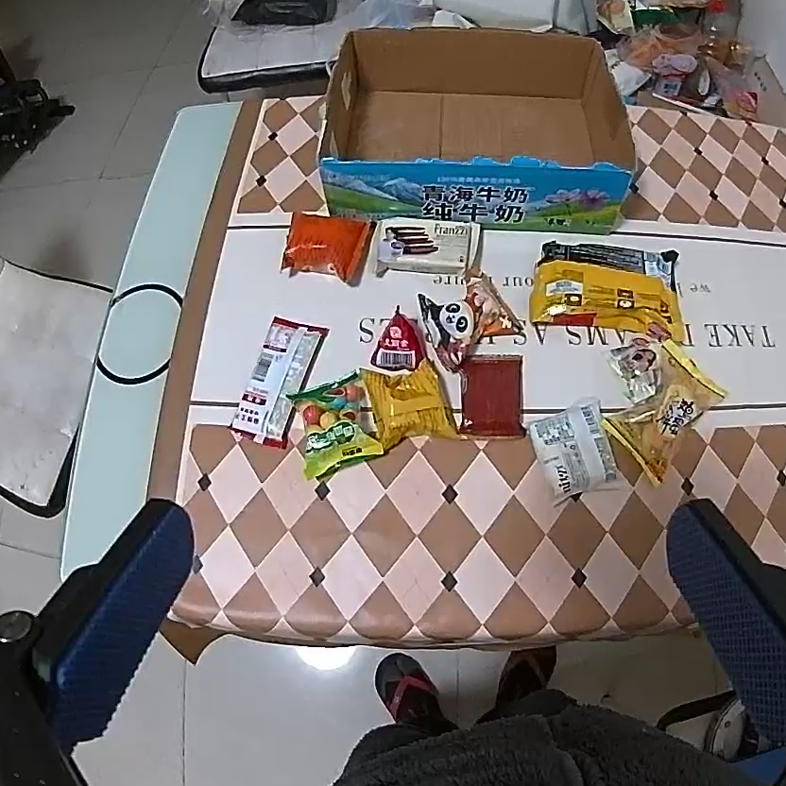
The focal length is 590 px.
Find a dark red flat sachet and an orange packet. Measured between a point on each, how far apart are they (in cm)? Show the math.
Dark red flat sachet: pixel (492, 396), depth ≈ 42.4 cm
Orange packet: pixel (327, 245), depth ≈ 46.0 cm
Gap in the image plane ≈ 17.3 cm
Depth gap = 46.0 − 42.4 = 3.6 cm
Straight-line distance = √(gap in the image plane² + depth gap²) = √(17.3² + 3.6²) = 17.7 cm
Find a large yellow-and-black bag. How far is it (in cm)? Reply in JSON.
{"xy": [606, 287], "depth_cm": 44.0}
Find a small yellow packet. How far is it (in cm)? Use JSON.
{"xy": [415, 405], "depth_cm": 40.3}
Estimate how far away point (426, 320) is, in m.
0.425
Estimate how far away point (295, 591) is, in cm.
36.7
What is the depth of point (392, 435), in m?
0.400
